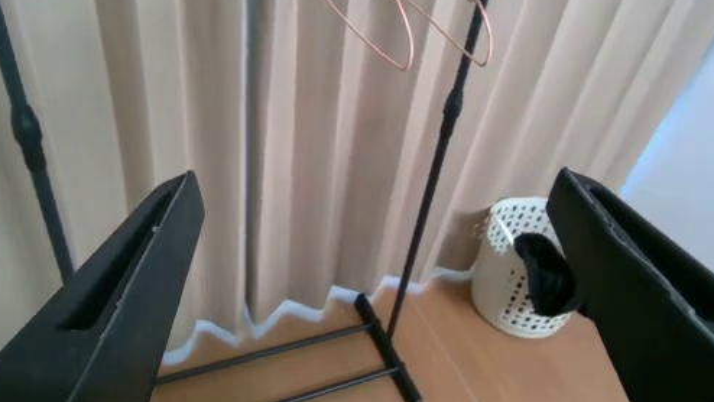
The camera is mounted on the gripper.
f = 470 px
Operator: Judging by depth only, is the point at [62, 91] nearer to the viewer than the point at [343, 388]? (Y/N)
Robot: Y
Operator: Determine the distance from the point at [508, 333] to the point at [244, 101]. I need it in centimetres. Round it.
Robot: 115cm
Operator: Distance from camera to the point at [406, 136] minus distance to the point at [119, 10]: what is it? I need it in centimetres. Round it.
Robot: 43cm
